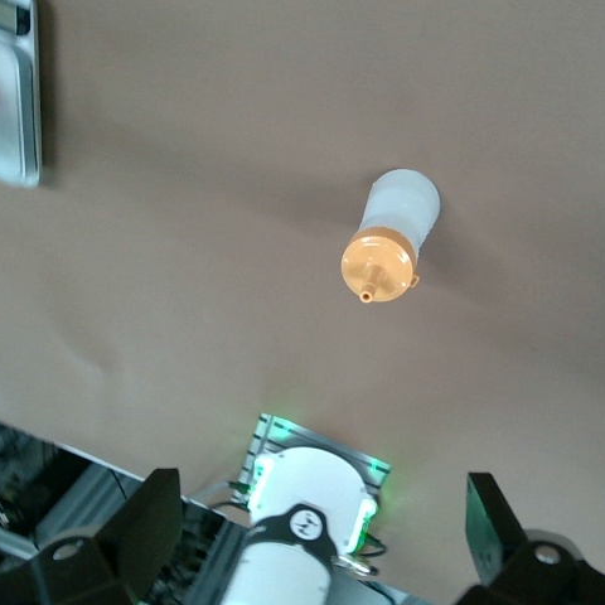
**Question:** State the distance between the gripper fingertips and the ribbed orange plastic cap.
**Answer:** 204 millimeters

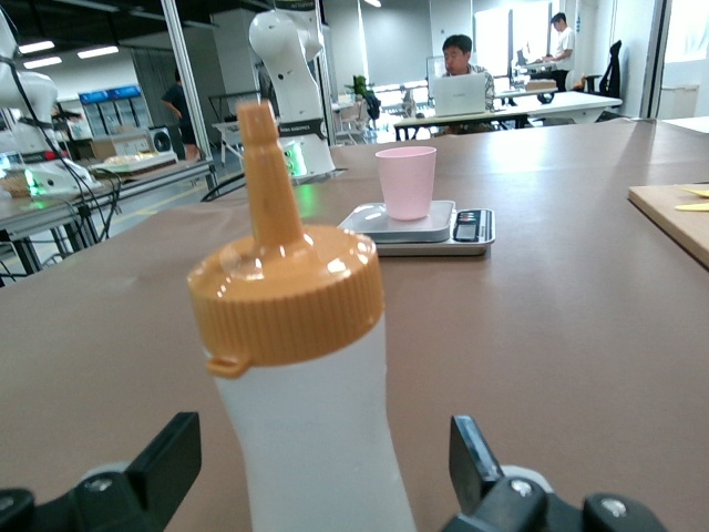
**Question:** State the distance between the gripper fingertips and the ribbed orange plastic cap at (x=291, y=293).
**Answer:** 87 millimeters

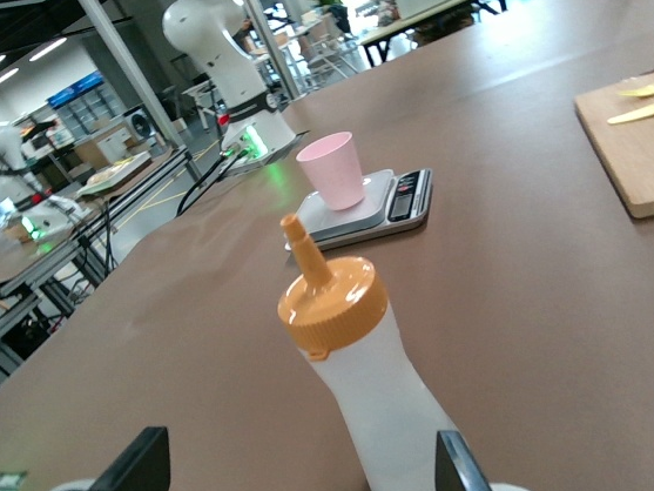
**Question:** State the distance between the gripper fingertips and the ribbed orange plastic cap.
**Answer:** 63 millimeters

